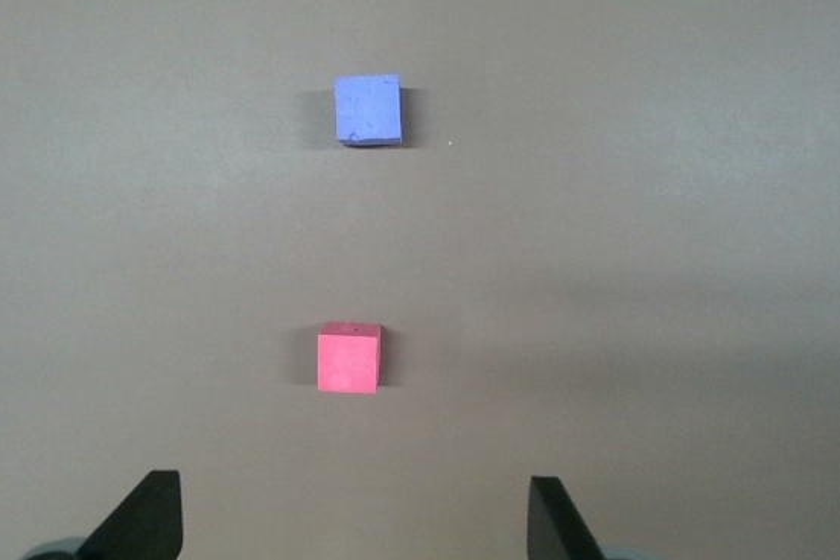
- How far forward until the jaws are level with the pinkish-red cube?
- 42.4 centimetres.
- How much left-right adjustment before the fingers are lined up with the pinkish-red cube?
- 3.4 centimetres left.
